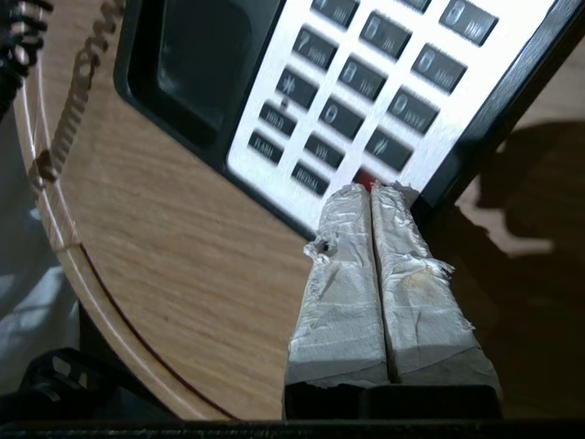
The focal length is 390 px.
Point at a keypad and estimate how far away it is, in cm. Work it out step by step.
Location: (314, 47)
Endpoints: (297, 37), (331, 59)
Size in the image = sqrt((331 - 297)^2 + (59 - 37)^2) = 40 px
Real size: about 1.3 cm
Distance = focal length * real size / size in the image = 390 * 1.3 / 40 = 12.7 cm
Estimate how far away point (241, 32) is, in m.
0.14
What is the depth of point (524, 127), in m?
0.14
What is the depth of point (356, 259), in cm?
9.1
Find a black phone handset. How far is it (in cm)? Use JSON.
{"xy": [0, 84], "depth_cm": 19.6}
